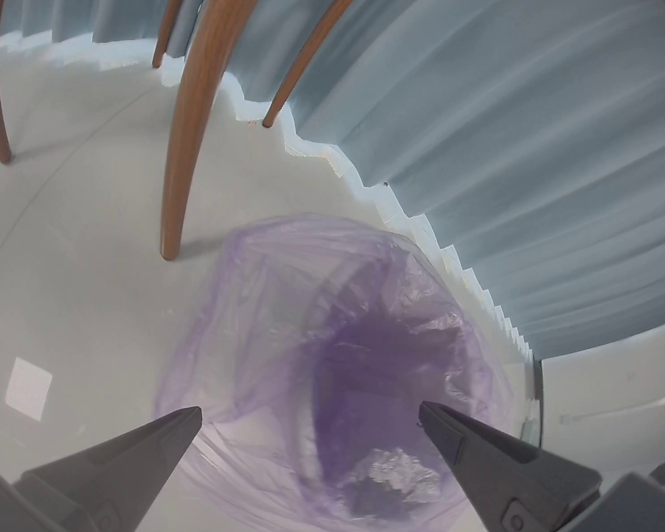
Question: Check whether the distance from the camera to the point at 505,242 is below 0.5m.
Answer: no

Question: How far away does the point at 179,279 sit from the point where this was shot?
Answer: 0.288m

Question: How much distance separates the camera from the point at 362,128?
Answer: 0.579m

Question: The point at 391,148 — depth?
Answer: 0.551m

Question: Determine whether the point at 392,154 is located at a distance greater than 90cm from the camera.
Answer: no

